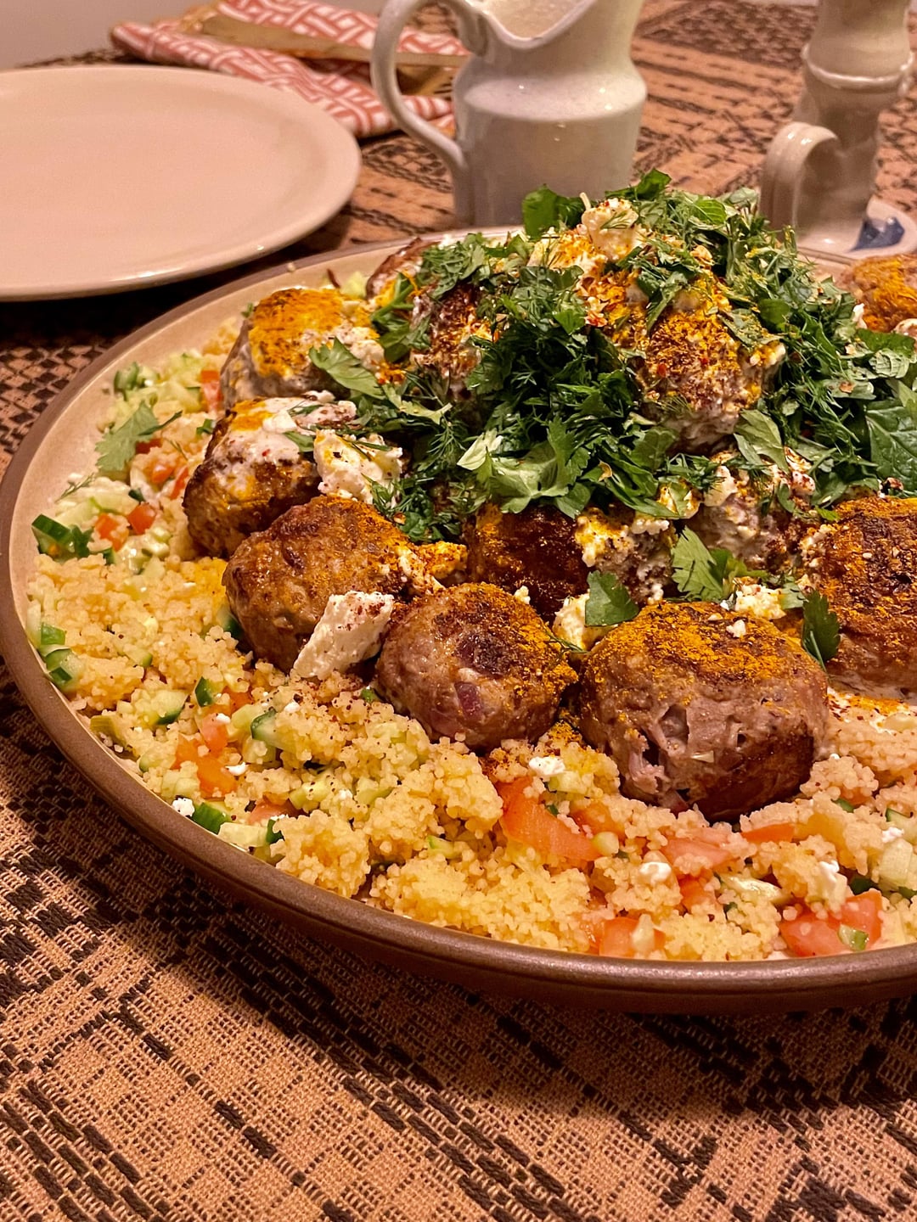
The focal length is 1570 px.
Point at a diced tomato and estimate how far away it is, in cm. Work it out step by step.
Pixel: (830, 927)
Opposite edges: (786, 944), (880, 910)
Span in the image = √((880 − 786)² + (944 − 910)²) = 100 px
Physical span ≈ 2.0 cm
Depth = focal length × physical span ÷ span in the image = 1570 × 2.0 ÷ 100 = 31.4 cm
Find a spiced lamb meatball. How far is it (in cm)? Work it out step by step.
Pixel: (703, 708)
Opposite edges: (583, 674), (820, 742)
Span in the image = √((820 − 583)² + (742 − 674)²) = 247 px
Physical span ≈ 5.3 cm
Depth = focal length × physical span ÷ span in the image = 1570 × 5.3 ÷ 247 = 33.7 cm
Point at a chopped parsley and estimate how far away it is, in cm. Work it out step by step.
Pixel: (127, 440)
Opposite edges: (98, 471), (177, 412)
Span in the image = √((177 − 98)² + (471 − 412)²) = 99 px
Physical span ≈ 2.8 cm
Depth = focal length × physical span ÷ span in the image = 1570 × 2.8 ÷ 99 = 44.4 cm
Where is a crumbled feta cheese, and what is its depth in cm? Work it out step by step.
Pixel: (345, 633)
Opposite edges: (300, 675), (390, 594)
Span in the image = √((390 − 300)² + (675 − 594)²) = 121 px
Physical span ≈ 2.8 cm
Depth = focal length × physical span ÷ span in the image = 1570 × 2.8 ÷ 121 = 36.3 cm
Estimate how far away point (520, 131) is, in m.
0.523
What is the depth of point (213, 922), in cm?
34.6
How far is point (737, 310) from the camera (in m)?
0.389
